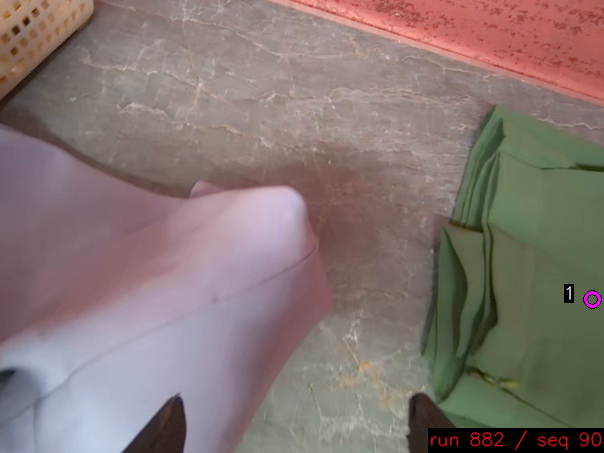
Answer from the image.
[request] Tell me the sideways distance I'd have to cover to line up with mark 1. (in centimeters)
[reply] 21.2 centimeters to the right
